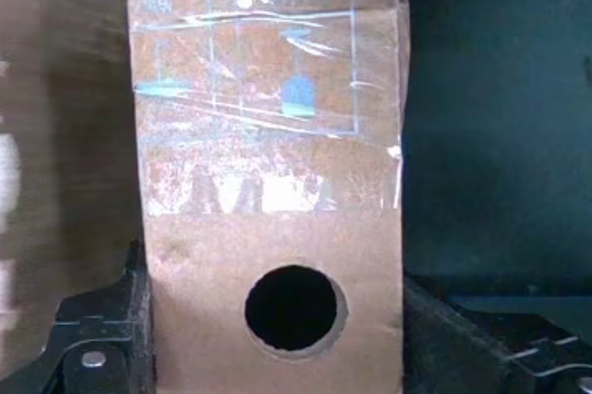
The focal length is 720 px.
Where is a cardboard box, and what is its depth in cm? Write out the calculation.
Position in the image: (267, 15)
Edge pixels: (145, 224), (398, 212)
Size in pixels = √((398 − 145)² + (224 − 212)²) = 253 px
Physical size ≈ 5.2 cm
Depth = focal length × physical size ÷ size in pixels = 720 × 5.2 ÷ 253 = 14.8 cm
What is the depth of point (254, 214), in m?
0.15
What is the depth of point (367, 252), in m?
0.15
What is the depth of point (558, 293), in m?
0.28
